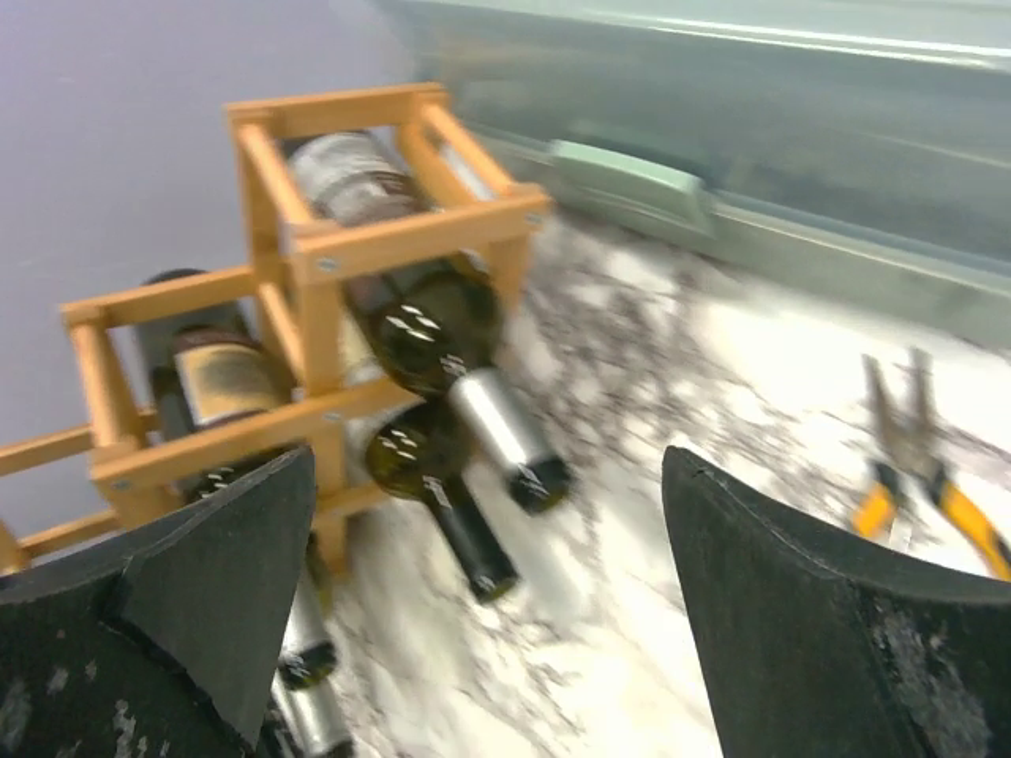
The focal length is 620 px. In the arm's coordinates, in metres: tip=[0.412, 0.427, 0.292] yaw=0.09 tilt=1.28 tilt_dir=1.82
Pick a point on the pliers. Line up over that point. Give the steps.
Pliers: pixel (907, 446)
Where the gripper would land: (712, 557)
Offset right in the image ≈ 0.112 m
Offset up in the image ≈ 0.051 m
Image right, in the arm's axes = (cos(yaw), sin(yaw)) = (cos(0.09), sin(0.09)) = (0.996, 0.090)
Image up, in the arm's axes = (-sin(yaw), cos(yaw)) = (-0.090, 0.996)
Move = offset right × image right + offset up × image up = 0.112 × (0.996, 0.090) + 0.051 × (-0.090, 0.996) = (0.107, 0.061) m
New position = tip + move = (0.412, 0.427) + (0.107, 0.061) = (0.519, 0.488) m
Distance to move = √(0.107² + 0.061²) = 0.123 m
Lined up before the move (within 0.02 m)? 0.123 ≥ 0.02, so no
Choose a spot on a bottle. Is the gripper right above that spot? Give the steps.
Bottle: pixel (430, 316)
Where the gripper would land: (712, 557)
Offset right in the image ≈ -0.086 m
Offset up in the image ≈ 0.103 m
Image right, in the arm's axes = (cos(yaw), sin(yaw)) = (cos(0.09), sin(0.09)) = (0.996, 0.090)
Image up, in the arm's axes = (-sin(yaw), cos(yaw)) = (-0.090, 0.996)
Move = offset right × image right + offset up × image up = -0.086 × (0.996, 0.090) + 0.103 × (-0.090, 0.996) = (-0.095, 0.095) m
New position = tip + move = (0.412, 0.427) + (-0.095, 0.095) = (0.317, 0.522) m
Distance to move = √((-0.095)² + 0.095²) = 0.134 m
Lined up (within 0.02 m)? 0.134 ≥ 0.02, so no
